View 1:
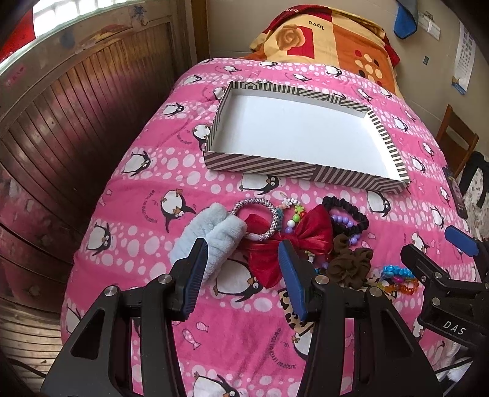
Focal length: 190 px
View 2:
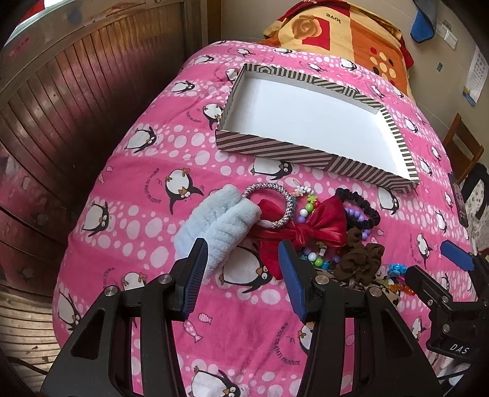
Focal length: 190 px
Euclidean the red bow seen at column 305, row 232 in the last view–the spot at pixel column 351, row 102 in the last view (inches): 13.8
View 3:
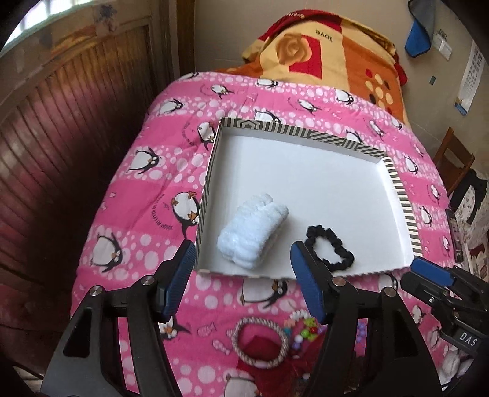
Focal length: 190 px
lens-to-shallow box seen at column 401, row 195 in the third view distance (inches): 9.8
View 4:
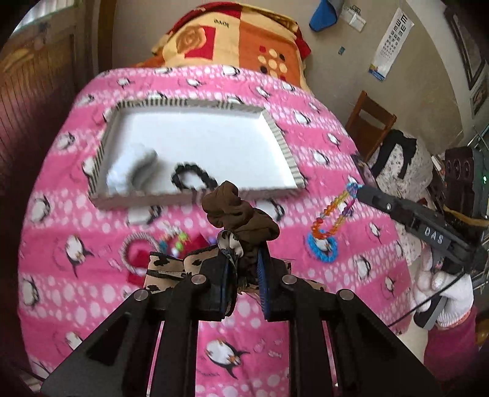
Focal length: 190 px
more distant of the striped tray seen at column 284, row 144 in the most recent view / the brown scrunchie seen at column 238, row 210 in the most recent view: striped tray
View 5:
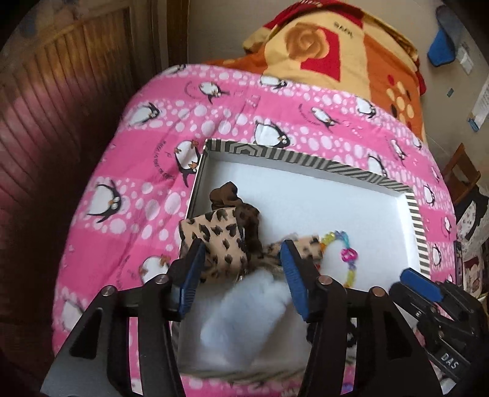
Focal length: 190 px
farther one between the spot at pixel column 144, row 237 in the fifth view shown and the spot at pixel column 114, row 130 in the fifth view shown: spot at pixel column 114, row 130 in the fifth view shown
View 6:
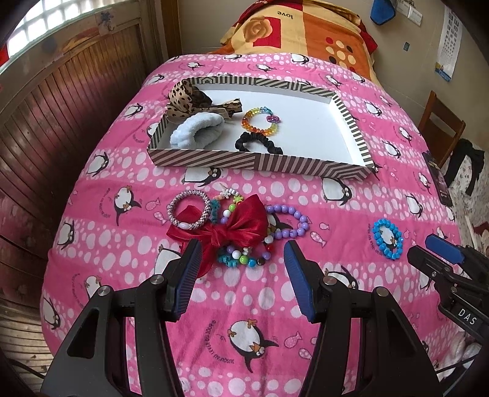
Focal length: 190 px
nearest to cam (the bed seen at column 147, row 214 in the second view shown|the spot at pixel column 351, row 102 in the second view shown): bed seen at column 147, row 214 in the second view shown
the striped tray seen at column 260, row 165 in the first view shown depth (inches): 9.3
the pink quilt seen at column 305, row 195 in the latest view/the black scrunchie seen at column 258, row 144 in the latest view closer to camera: pink quilt
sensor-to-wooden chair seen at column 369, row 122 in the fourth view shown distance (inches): 37.3
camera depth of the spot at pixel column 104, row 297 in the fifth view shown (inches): 2.3
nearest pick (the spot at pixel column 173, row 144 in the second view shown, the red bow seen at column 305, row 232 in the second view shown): red bow seen at column 305, row 232 in the second view shown
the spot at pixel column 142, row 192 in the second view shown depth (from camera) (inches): 8.2
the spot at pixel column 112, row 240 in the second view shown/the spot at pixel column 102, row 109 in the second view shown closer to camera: spot at pixel column 112, row 240 in the second view shown
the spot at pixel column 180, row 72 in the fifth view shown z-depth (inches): 10.8
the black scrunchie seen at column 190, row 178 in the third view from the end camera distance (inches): 11.1
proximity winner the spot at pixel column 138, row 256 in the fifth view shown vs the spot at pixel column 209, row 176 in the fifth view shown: spot at pixel column 138, row 256 in the fifth view shown
